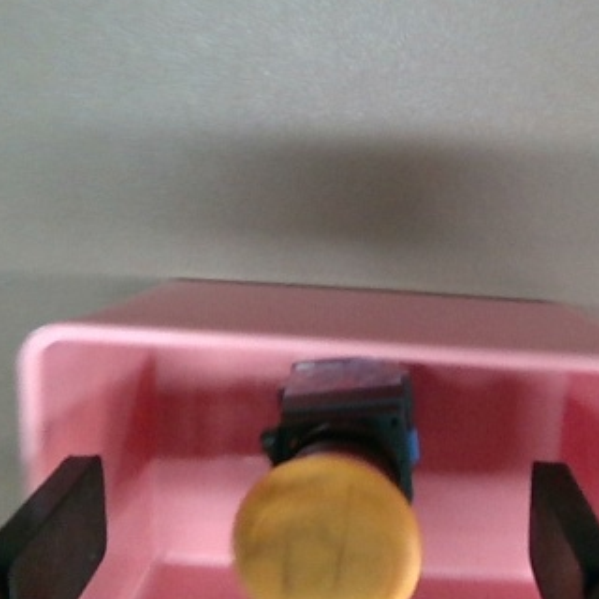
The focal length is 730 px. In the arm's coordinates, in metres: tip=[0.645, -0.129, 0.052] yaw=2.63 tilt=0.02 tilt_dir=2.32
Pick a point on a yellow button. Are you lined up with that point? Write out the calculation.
Yellow button: at (326, 553)
Where the gripper would land: (323, 479)
Gap right in the picture ≈ 0.002 m
Gap up in the picture ≈ -0.001 m
Picture right, in the arm's axes = (cos(yaw), sin(yaw)) = (cos(2.63), sin(2.63)) = (-0.872, 0.490)
Picture up, in the arm's axes = (-sin(yaw), cos(yaw)) = (-0.490, -0.872)
Move = gap right × picture right + gap up × picture up = 0.002 × (-0.872, 0.490) + (-0.001) × (-0.490, -0.872) = (-0.001, 0.002) m
New position = tip + move = (0.645, -0.129) + (-0.001, 0.002) = (0.644, -0.127) m
Distance to move = √((-0.001)² + 0.002²) = 0.002 m
Lined up (within 0.02 m)? 0.002 < 0.02, so yes
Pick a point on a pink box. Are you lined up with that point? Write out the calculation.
Pink box: at (367, 336)
Where the gripper would land: (323, 479)
Gap right in the picture ≈ 0.010 m
Gap up in the picture ≈ 0.031 m
Picture right, in the arm's axes = (cos(yaw), sin(yaw)) = (cos(2.63), sin(2.63)) = (-0.872, 0.490)
Picture up, in the arm's axes = (-sin(yaw), cos(yaw)) = (-0.490, -0.872)
Move = gap right × picture right + gap up × picture up = 0.010 × (-0.872, 0.490) + 0.031 × (-0.490, -0.872) = (-0.024, -0.022) m
New position = tip + move = (0.645, -0.129) + (-0.024, -0.022) = (0.621, -0.151) m
Distance to move = √((-0.024)² + (-0.022)²) = 0.033 m
Lined up (within 0.02 m)? 0.033 ≥ 0.02, so no
